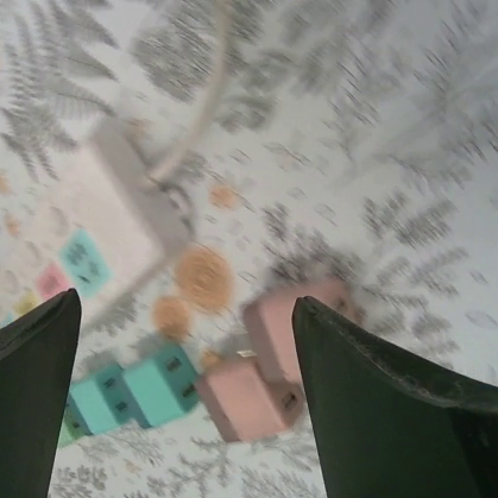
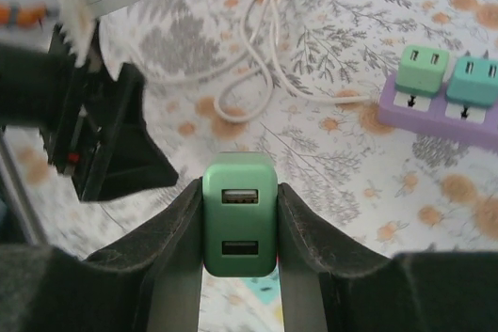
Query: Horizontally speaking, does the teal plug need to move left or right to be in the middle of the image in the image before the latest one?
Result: Right
